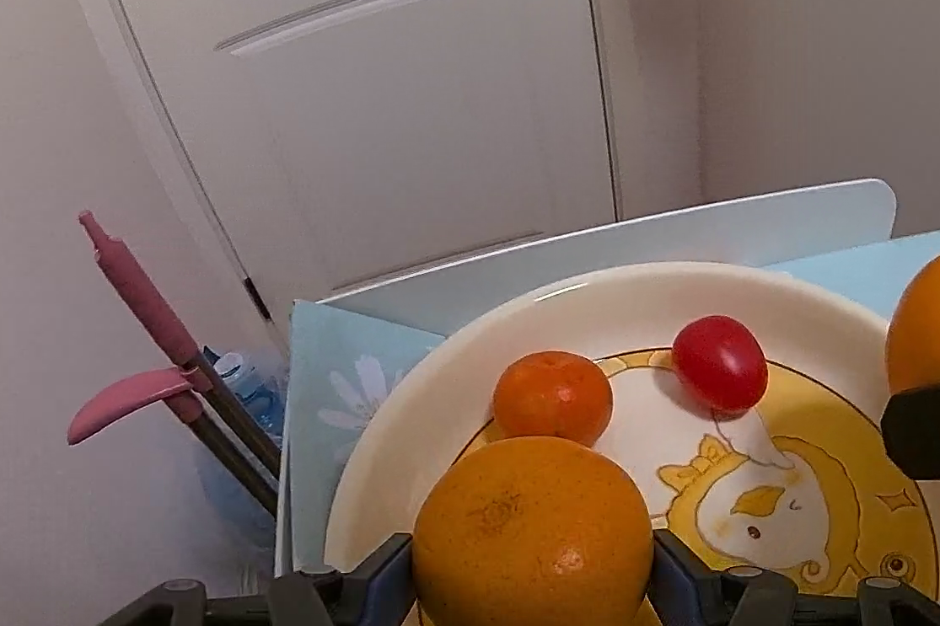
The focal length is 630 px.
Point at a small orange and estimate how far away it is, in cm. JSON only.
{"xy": [534, 539], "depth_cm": 12.5}
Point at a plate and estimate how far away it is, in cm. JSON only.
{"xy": [792, 486], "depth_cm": 19.2}
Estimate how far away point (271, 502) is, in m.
0.481
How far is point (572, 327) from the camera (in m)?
0.230
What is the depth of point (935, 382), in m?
0.109
